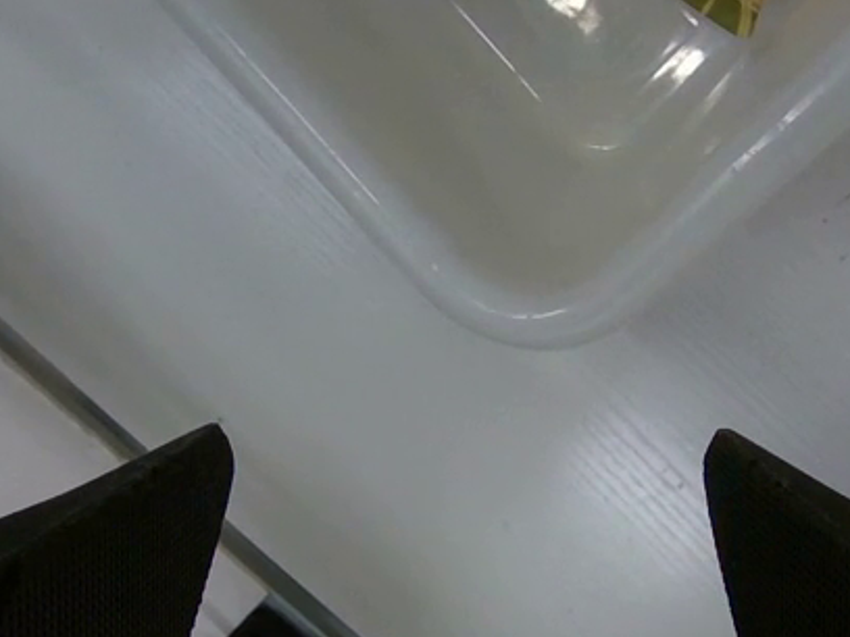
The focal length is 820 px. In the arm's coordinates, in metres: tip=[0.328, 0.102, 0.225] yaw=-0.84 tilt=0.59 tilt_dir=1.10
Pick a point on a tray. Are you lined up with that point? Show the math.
Tray: at (532, 242)
Where the gripper would land: (544, 323)
Offset right in the picture ≈ -0.011 m
Offset up in the picture ≈ 0.013 m
Picture right, in the arm's axes = (cos(yaw), sin(yaw)) = (cos(-0.84), sin(-0.84)) = (0.667, -0.745)
Picture up, in the arm's axes = (-sin(yaw), cos(yaw)) = (0.745, 0.667)
Move = offset right · picture right + offset up · picture up = -0.011 · (0.667, -0.745) + 0.013 · (0.745, 0.667) = (0.002, 0.017) m
Target = tip + move = (0.328, 0.102) + (0.002, 0.017) = (0.330, 0.119) m
Distance to move = √(0.002² + 0.017²) = 0.017 m
Lined up (within 0.02 m)? 0.017 < 0.02, so yes
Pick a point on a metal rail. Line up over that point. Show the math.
Metal rail: at (21, 346)
Where the gripper would land: (544, 323)
Offset right in the picture ≈ -0.313 m
Offset up in the picture ≈ -0.079 m
Picture right, in the arm's axes = (cos(yaw), sin(yaw)) = (cos(-0.84), sin(-0.84)) = (0.667, -0.745)
Picture up, in the arm's axes = (-sin(yaw), cos(yaw)) = (0.745, 0.667)
Move = offset right · picture right + offset up · picture up = -0.313 · (0.667, -0.745) + (-0.079) · (0.745, 0.667) = (-0.268, 0.180) m
Target = tip + move = (0.328, 0.102) + (-0.268, 0.180) = (0.060, 0.282) m
Distance to move = √((-0.268)² + 0.180²) = 0.323 m
Already lined up (within 0.02 m)? 0.323 ≥ 0.02, so no
